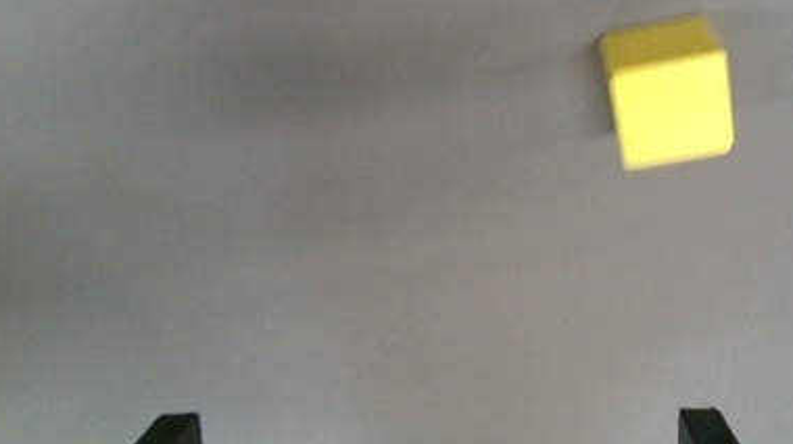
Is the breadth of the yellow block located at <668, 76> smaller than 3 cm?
No.
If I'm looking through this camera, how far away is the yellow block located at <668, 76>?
35.5 cm.
